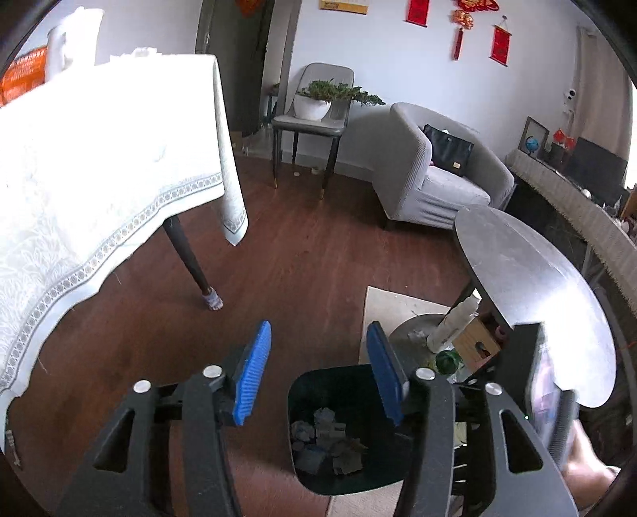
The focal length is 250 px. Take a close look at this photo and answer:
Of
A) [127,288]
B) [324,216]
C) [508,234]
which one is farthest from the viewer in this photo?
[324,216]

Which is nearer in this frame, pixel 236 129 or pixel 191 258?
pixel 191 258

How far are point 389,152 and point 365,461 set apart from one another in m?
1.298

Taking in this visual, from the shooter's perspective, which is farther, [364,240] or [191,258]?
[364,240]

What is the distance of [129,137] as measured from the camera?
22.4cm

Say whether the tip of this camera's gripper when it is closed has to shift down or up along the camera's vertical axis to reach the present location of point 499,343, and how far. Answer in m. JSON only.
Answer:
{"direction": "down", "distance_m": 0.090}

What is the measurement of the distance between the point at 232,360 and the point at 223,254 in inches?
37.33

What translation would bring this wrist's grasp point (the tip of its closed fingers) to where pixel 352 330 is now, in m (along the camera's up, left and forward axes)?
(-0.186, -0.119, 0.656)

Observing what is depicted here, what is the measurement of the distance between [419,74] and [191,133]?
1576mm

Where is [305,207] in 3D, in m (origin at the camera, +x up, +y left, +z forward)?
(0.306, 0.061, 1.318)

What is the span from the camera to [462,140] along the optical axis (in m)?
1.103

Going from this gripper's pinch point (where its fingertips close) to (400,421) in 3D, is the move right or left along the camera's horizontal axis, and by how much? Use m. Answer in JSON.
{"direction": "right", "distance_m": 0.027}

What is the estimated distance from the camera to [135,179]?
267 mm

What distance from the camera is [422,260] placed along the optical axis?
44.24 inches

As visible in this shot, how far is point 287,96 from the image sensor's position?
1460mm

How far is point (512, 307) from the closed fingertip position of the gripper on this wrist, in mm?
251

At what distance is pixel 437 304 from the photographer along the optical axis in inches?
36.18

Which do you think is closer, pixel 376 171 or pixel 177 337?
pixel 177 337

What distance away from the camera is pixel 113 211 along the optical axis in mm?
244

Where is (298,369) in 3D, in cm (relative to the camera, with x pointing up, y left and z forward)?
(-30.5, 5.2, 66.0)

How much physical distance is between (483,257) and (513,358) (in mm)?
209

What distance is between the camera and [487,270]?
0.263 metres

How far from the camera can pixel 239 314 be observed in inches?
30.24

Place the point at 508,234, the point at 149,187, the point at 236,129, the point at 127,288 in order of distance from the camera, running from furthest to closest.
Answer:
the point at 236,129, the point at 127,288, the point at 508,234, the point at 149,187

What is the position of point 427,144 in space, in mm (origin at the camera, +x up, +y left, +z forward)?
(495, -459, 857)

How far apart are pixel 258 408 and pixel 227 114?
2385 millimetres

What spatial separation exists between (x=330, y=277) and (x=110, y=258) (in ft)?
2.559
